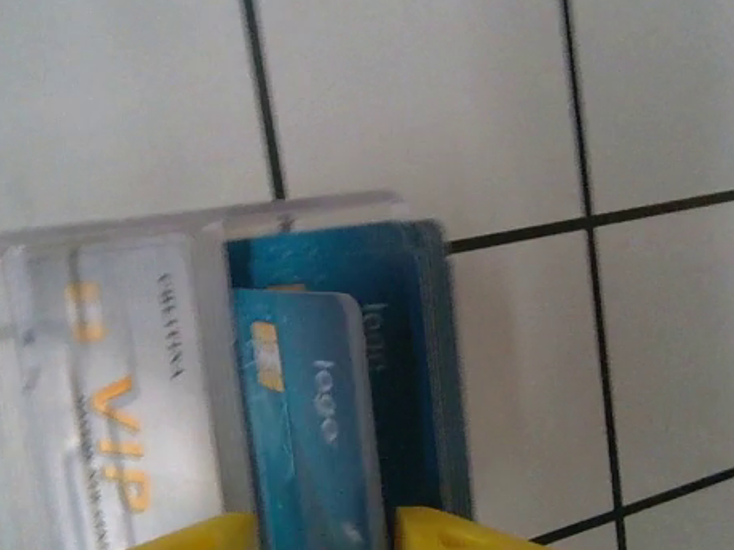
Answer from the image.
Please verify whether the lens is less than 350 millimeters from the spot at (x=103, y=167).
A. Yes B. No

A.

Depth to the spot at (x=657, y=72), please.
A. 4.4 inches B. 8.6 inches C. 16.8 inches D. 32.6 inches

B.

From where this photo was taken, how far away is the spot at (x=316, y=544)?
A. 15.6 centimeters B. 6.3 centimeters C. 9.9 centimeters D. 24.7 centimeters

C.

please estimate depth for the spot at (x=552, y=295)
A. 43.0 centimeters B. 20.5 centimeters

B.

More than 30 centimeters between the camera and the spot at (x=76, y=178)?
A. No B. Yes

A.

